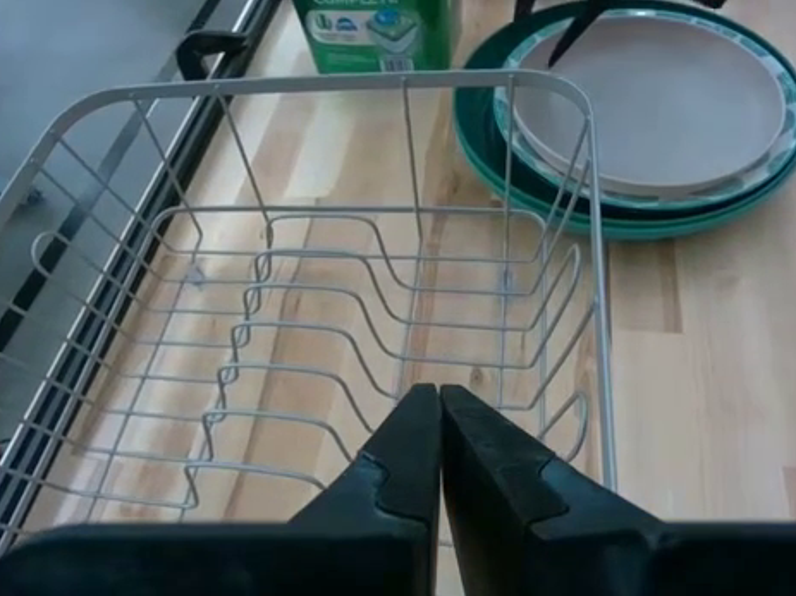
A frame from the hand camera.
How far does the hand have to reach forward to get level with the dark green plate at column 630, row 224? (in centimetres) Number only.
25.8

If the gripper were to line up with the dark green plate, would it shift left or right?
right

